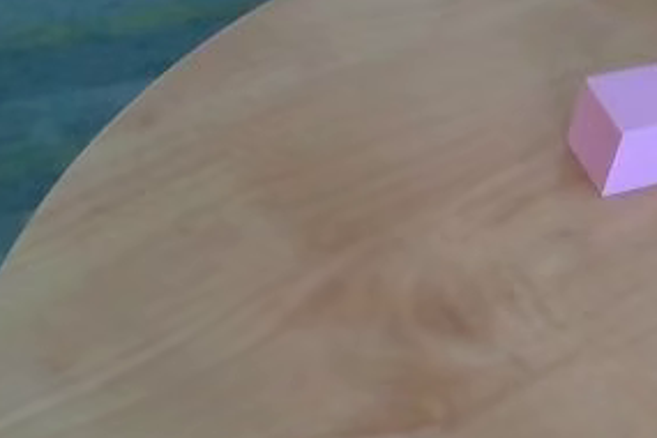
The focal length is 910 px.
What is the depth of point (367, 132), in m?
0.336
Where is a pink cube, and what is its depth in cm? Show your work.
Position in the image: (632, 127)
Endpoints: (618, 72), (645, 185)
Span in pixels = √((645 - 618)² + (185 - 72)²) = 116 px
Real span ≈ 4.1 cm
Depth = focal length · real span / span in pixels = 910 · 4.1 / 116 = 32.2 cm
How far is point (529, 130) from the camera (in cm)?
34.5
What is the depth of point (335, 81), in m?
0.351
